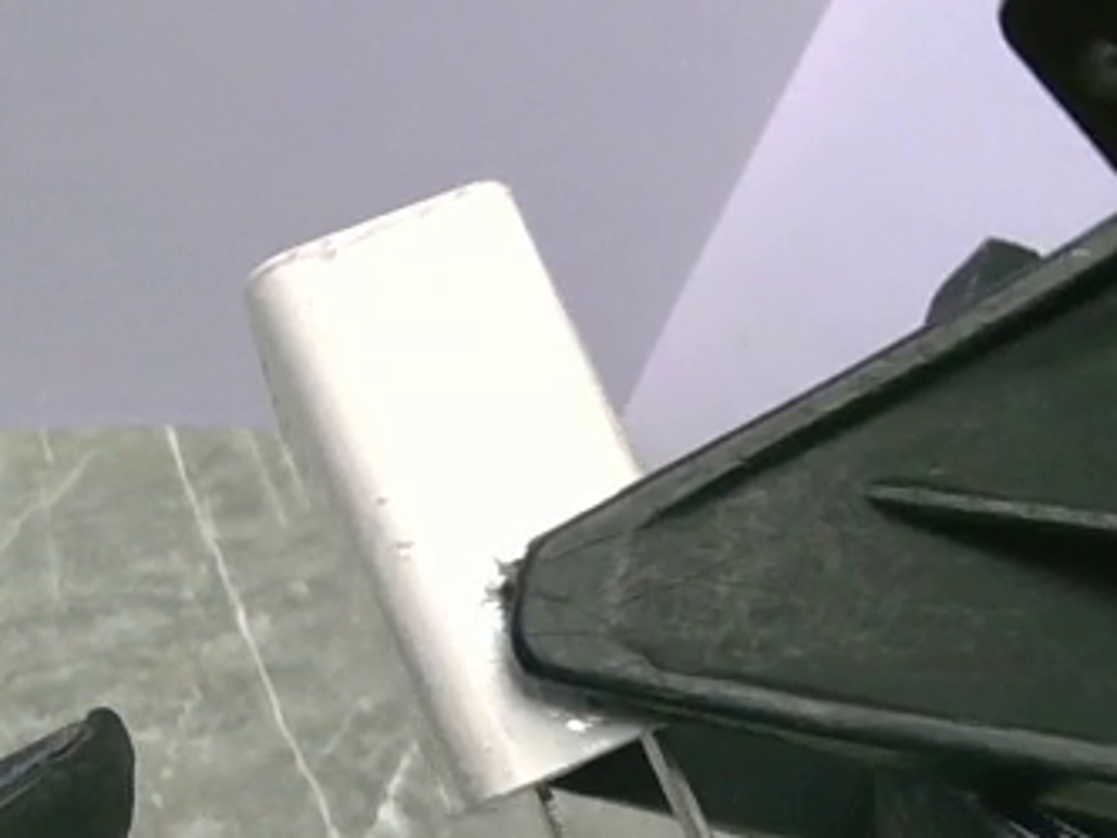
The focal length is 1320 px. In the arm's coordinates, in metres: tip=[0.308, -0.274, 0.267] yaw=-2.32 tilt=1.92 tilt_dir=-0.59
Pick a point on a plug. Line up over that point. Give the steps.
Plug: pixel (435, 476)
Spot straight below the gripper: below the image
Gap right in the image ≈ -0.020 m
Gap up in the image ≈ -0.013 m (as if seen from straight overhead; perspective puts the point's pixel above the landing spot)
Image right, in the arm's axes = (cos(yaw), sin(yaw)) = (cos(-2.32), sin(-2.32)) = (-0.681, -0.732)
Image up, in the arm's axes = (-sin(yaw), cos(yaw)) = (0.732, -0.681)
Move = gap right × image right + gap up × image up = -0.020 × (-0.681, -0.732) + (-0.013) × (0.732, -0.681) = (0.004, 0.023) m
Goal = tip + move = (0.308, -0.274) + (0.004, 0.023) = (0.312, -0.251) m
Distance to move = √(0.004² + 0.023²) = 0.023 m
Lined up before the move (within 0.02 m)? 0.023 ≥ 0.02, so no
